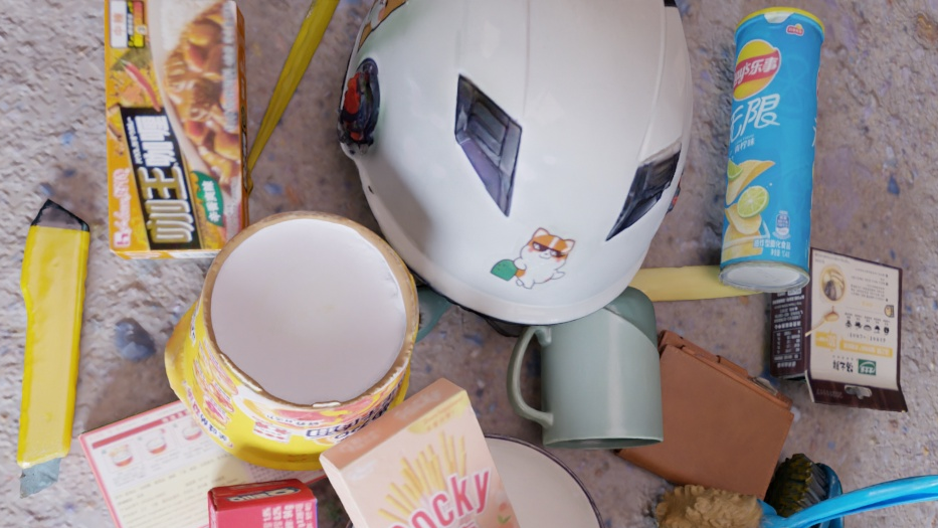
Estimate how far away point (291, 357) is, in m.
0.463
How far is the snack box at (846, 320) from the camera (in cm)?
75.9
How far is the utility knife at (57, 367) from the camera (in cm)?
52.6
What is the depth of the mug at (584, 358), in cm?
63.5
